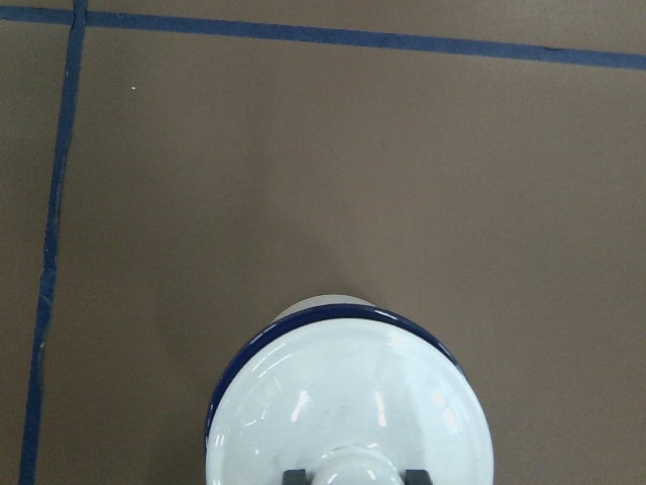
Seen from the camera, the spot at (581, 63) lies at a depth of 11.6 inches.
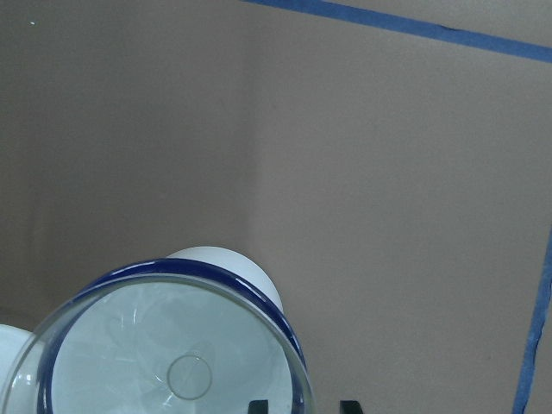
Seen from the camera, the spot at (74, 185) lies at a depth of 10.0 inches.
